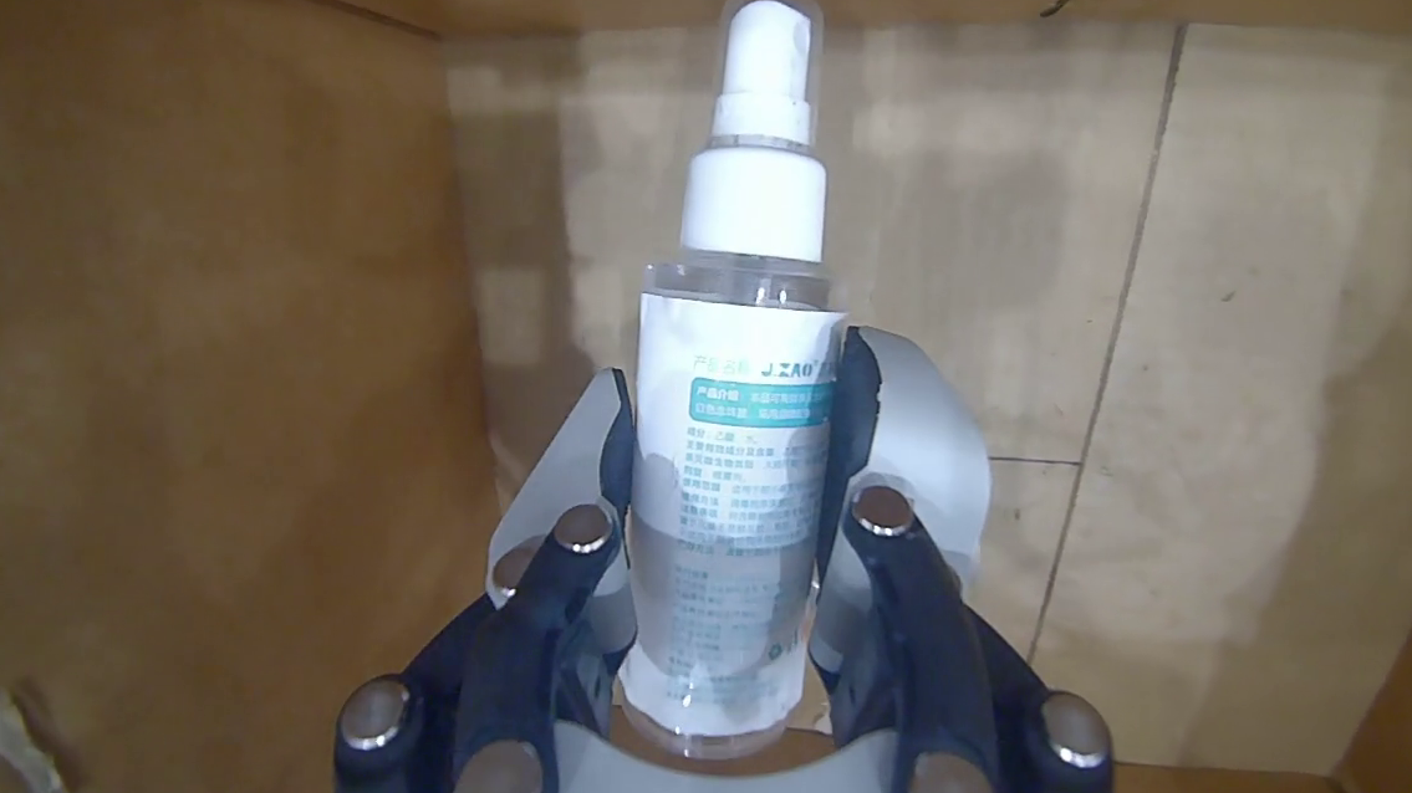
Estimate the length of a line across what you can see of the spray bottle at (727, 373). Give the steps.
Physical size ~ 3.5 cm
Endpoints: (637, 368), (833, 380)
Apparent size = sqrt((833 - 637)**2 + (380 - 368)**2) = 196 px
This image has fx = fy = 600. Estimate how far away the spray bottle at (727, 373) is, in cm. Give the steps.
Distance = focal length * physical size / apparent size = 600 * 3.5 / 196 = 10.7 cm
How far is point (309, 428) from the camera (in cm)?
11.9
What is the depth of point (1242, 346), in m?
0.14
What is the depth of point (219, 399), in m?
0.10
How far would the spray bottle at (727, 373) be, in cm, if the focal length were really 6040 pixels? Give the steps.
Distance = focal length * physical size / apparent size = 6040 * 3.5 / 196 = 107.9 cm
